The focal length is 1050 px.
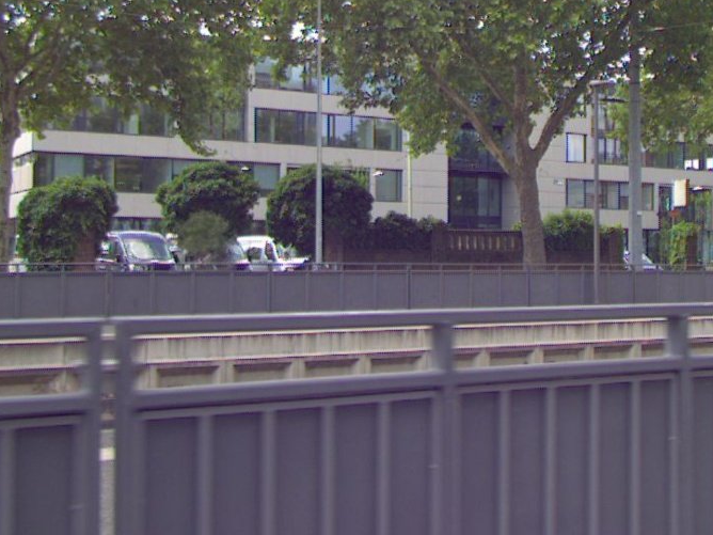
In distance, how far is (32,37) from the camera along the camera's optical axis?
97.5 ft

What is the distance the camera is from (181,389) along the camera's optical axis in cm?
1232

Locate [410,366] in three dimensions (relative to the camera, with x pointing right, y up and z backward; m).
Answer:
(0.76, -1.33, -14.66)

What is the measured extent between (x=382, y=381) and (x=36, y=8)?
15.5 meters

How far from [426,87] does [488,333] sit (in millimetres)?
25018

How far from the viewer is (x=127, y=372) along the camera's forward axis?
42.1ft

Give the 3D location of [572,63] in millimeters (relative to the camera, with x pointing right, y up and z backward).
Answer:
(6537, 5910, -31433)

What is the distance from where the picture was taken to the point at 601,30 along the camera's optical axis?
31.4 metres

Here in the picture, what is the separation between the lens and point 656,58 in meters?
34.4

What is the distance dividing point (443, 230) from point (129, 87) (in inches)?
661

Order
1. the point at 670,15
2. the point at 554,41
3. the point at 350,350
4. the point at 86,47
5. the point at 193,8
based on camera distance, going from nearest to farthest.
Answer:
1. the point at 350,350
2. the point at 86,47
3. the point at 193,8
4. the point at 670,15
5. the point at 554,41

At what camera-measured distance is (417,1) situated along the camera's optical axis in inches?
1023

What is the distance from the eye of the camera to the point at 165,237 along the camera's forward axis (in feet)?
140

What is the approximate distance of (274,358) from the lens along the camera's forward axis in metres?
13.8

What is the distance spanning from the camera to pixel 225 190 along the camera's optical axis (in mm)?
37242

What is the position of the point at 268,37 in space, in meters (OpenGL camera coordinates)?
(-2.71, 6.80, -32.22)

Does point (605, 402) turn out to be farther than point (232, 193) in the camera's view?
No

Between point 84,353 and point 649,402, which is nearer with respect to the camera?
point 649,402

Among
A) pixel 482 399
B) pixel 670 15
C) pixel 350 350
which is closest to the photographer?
pixel 482 399

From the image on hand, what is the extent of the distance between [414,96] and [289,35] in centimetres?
818

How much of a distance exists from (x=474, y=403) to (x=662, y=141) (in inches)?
1664

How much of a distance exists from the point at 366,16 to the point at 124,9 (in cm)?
616
